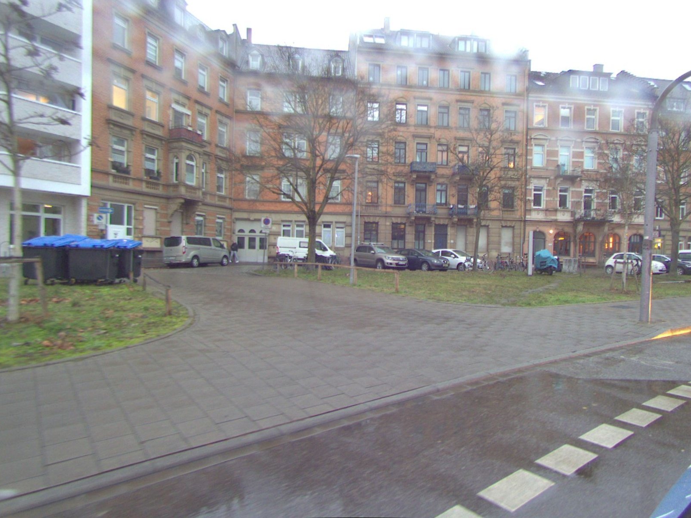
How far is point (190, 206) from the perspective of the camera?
1248 inches

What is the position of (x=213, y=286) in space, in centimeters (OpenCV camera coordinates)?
(-444, 88, 1464)

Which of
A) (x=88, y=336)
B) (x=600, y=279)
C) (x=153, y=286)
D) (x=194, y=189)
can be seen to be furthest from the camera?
(x=194, y=189)

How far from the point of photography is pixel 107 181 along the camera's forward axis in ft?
85.0

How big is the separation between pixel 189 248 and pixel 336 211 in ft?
46.7

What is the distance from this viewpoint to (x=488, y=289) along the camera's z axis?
1547cm

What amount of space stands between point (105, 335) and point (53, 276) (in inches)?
347

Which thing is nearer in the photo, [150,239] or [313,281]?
[313,281]

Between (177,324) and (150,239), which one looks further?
(150,239)

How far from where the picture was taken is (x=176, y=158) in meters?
30.2

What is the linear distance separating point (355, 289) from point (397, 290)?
1.41 meters

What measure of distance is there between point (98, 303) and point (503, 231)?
1409 inches

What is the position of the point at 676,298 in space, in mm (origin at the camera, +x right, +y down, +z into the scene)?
(11203, 1285, 14147)

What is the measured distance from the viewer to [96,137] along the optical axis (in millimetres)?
6507

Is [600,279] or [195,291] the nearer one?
[195,291]

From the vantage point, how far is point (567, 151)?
3954cm

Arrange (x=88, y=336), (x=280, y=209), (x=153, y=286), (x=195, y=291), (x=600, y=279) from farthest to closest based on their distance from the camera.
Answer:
(x=280, y=209)
(x=600, y=279)
(x=153, y=286)
(x=195, y=291)
(x=88, y=336)

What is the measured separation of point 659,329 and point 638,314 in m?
1.42

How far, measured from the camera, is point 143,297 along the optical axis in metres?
11.1

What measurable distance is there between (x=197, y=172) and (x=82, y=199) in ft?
27.4

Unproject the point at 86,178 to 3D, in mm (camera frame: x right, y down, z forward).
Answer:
(-14415, -4304, 24365)

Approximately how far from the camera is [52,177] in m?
23.0

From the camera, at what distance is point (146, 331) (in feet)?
23.1
